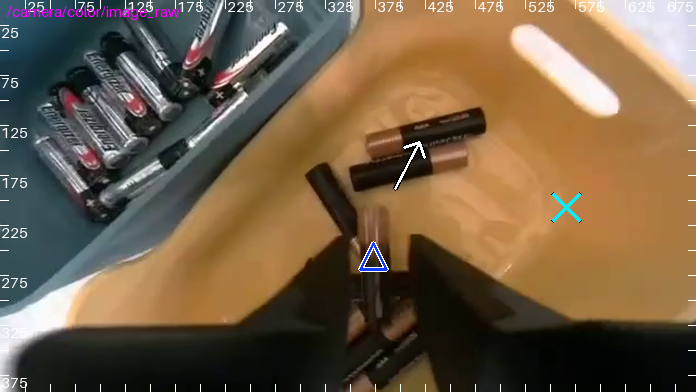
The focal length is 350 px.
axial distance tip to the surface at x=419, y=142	3 centimetres
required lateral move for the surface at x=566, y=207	right
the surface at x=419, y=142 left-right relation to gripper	right
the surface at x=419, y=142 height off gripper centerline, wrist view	up by 3 centimetres
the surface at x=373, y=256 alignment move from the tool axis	left by 0 centimetres / down by 1 centimetre
